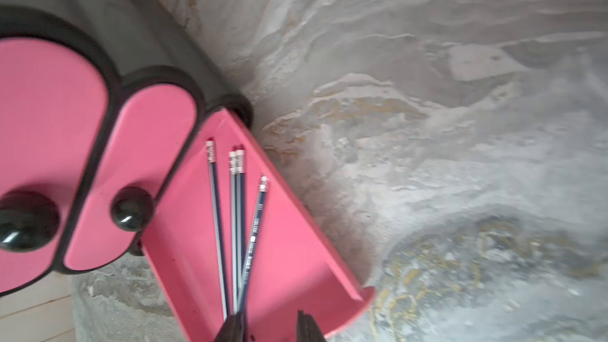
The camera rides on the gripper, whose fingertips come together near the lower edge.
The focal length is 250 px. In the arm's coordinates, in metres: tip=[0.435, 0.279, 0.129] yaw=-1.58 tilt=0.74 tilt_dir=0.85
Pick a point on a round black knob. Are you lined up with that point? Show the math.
Round black knob: pixel (22, 221)
Spot straight below the gripper: (340, 271)
Offset right in the image: about -0.125 m
Offset up in the image: about 0.033 m
Image right, in the arm's axes = (cos(yaw), sin(yaw)) = (cos(-1.58), sin(-1.58)) = (-0.009, -1.000)
Image up, in the arm's axes = (-sin(yaw), cos(yaw)) = (1.000, -0.009)
Move = offset right * image right + offset up * image up = -0.125 * (-0.009, -1.000) + 0.033 * (1.000, -0.009) = (0.034, 0.125) m
New position = tip + move = (0.435, 0.279) + (0.034, 0.125) = (0.469, 0.404) m
Length of the move = sqrt(0.034^2 + 0.125^2) = 0.130 m
Lined up (within 0.02 m)? 0.130 >= 0.02, so no
